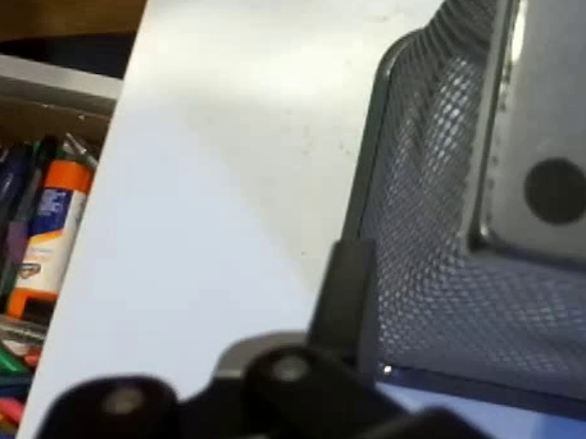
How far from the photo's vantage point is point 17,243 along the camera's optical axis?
1.950 feet

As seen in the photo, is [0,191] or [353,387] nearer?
[353,387]

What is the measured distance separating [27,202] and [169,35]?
35.6cm

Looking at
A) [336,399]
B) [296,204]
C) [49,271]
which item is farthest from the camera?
[49,271]

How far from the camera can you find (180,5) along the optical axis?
271mm

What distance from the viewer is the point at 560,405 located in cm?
23.7

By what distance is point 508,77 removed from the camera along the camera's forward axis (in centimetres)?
13.8

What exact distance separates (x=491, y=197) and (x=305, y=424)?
4.7 cm

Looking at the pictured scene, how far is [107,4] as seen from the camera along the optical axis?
1.075 m

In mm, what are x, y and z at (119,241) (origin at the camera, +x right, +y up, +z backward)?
(-44, -5, -258)

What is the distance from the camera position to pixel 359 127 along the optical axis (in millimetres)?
262

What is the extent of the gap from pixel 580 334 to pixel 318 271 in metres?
0.099

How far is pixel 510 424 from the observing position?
241 mm

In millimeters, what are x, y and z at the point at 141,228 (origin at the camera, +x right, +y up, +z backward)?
(-39, -2, -259)

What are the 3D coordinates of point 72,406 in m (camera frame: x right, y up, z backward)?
(-0.024, -0.021, -0.114)

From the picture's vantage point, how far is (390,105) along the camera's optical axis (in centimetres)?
24.7

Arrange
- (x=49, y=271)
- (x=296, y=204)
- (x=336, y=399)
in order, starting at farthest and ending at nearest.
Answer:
1. (x=49, y=271)
2. (x=296, y=204)
3. (x=336, y=399)

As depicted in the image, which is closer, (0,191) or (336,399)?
(336,399)

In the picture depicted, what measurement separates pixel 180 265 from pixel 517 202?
13.8cm

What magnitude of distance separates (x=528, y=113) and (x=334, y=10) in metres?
0.141

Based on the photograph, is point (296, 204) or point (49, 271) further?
point (49, 271)

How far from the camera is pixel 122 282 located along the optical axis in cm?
25.6

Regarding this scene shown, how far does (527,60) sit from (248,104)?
13.4 centimetres
